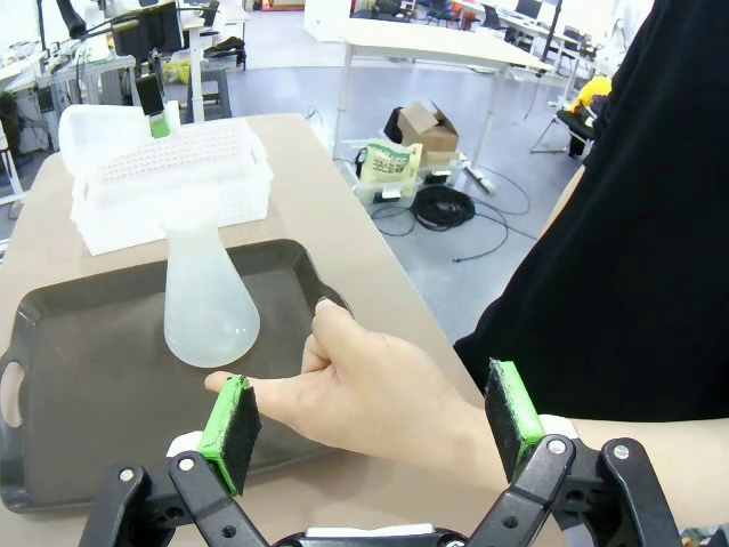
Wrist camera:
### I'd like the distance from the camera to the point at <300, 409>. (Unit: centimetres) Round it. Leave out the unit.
24

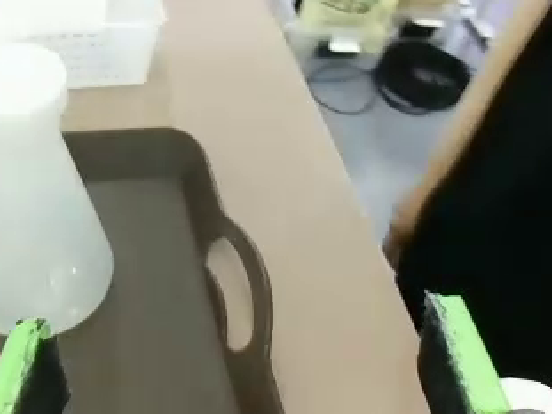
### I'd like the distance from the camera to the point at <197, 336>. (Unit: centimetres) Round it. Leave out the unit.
40

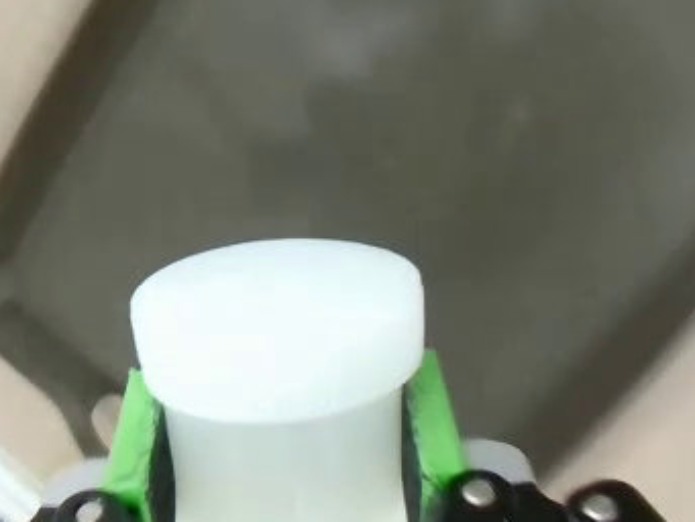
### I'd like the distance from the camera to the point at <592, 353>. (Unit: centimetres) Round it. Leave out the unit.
32

